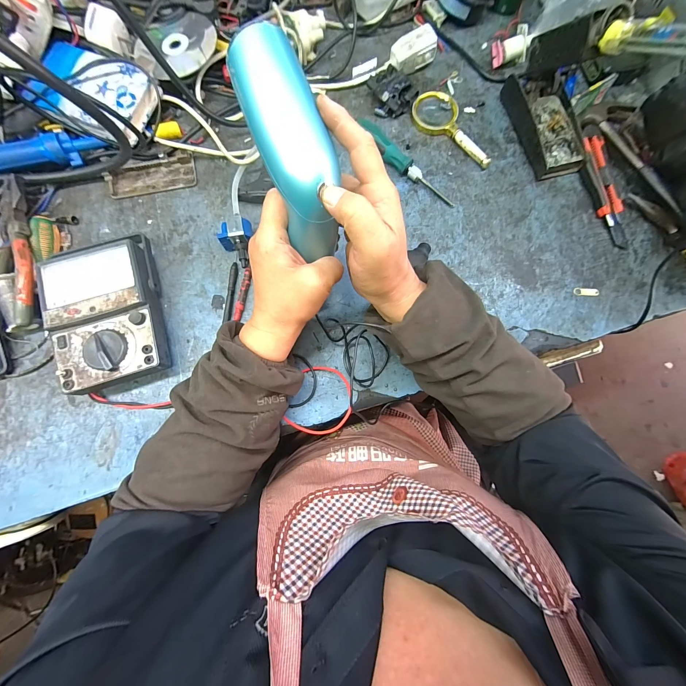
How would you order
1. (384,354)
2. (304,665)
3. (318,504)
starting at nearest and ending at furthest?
(304,665)
(318,504)
(384,354)

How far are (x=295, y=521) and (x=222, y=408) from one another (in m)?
0.120

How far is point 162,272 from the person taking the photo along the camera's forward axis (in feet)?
1.300

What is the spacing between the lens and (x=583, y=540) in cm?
21.0

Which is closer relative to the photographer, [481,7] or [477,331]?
[477,331]

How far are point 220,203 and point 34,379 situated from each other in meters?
0.332

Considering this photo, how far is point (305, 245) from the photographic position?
27.5cm

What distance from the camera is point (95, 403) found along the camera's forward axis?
36.1 cm

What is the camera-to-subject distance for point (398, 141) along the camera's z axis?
44.2 cm

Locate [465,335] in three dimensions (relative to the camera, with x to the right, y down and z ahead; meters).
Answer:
(0.119, -0.008, 0.282)

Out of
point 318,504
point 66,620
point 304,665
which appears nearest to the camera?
point 304,665

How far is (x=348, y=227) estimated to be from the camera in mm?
221

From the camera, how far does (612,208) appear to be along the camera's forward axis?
0.418 metres

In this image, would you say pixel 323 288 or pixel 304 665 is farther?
pixel 323 288

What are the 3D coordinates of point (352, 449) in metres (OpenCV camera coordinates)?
(0.011, 0.130, 0.353)

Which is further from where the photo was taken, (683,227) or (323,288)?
(683,227)

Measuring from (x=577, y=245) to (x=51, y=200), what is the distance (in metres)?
0.753

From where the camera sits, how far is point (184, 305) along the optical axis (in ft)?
1.273

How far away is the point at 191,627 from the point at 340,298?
0.332 metres

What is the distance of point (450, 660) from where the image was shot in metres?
0.163

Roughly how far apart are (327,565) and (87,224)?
1.699 ft

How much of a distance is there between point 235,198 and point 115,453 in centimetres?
36.0

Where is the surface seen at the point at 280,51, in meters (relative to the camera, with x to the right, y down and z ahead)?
(-0.047, -0.219, 0.217)
